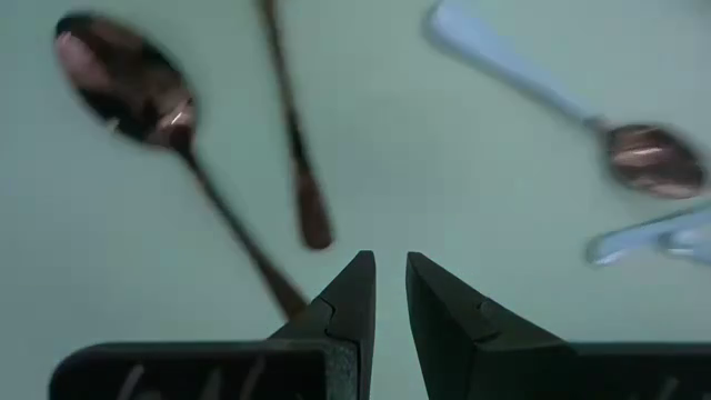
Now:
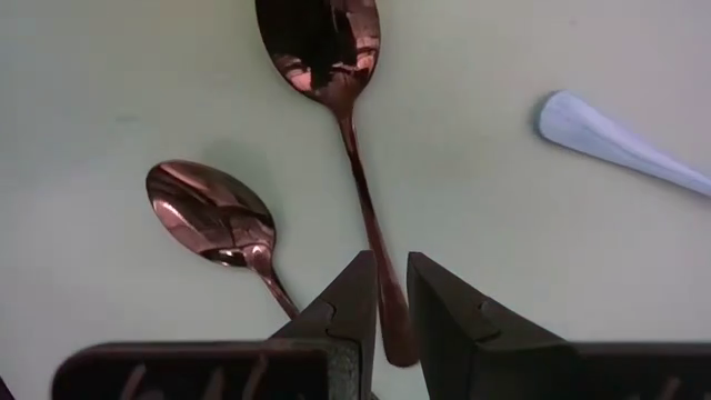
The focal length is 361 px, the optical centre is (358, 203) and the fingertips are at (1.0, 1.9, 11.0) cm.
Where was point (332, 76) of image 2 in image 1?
out of view
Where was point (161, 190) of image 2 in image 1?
[77, 45]
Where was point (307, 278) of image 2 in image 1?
[229, 165]
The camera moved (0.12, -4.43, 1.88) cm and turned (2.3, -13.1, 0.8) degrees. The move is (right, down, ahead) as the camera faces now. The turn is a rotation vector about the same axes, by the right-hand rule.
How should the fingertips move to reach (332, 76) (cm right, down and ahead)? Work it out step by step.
Match in image 1: out of view, so can't triangulate
Depth by eye ≈ 12.5 cm
Right of the camera = (x - centre x) * depth / focal length = (332 - 358) * 12.5 / 361 = -0.9 cm
Down from the camera = (y - centre y) * depth / focal length = (76 - 203) * 12.5 / 361 = -4.4 cm
Offset = (right, down, depth) - fingertips = (-0.9, -4.4, 12.5) - (1.0, 1.9, 11.0) = (-1.9, -6.3, 1.5) cm
Between the fingers? no
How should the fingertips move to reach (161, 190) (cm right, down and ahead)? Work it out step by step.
Match in image 1: (77, 45)
Lens distortion: small
With the camera's turn undone = (77, 45) rotated by (-2.3, 13.1, -0.8) degrees = (192, 84)
Disparity in y = 84 - 190 = -106 px
Pixels from centre = 84 - 203 = -119 px
Depth = (focal length * move down - pixels from centre * move ahead) / disparity = (361 * (-4.43) - (-119) * 1.88) / (-106) = (-1599.23 - (-223.72)) / (-106) = -1375.51 / (-106) = 13.0 cm
Right of the camera = (x - centre x) * depth / focal length = (161 - 358) * 13.0 / 361 = -7.1 cm
Down from the camera = (y - centre y) * depth / focal length = (190 - 203) * 13.0 / 361 = -0.5 cm
Offset = (right, down, depth) - fingertips = (-7.1, -0.5, 13.0) - (1.0, 1.9, 11.0) = (-8.1, -2.4, 2.0) cm
Between the fingers? no
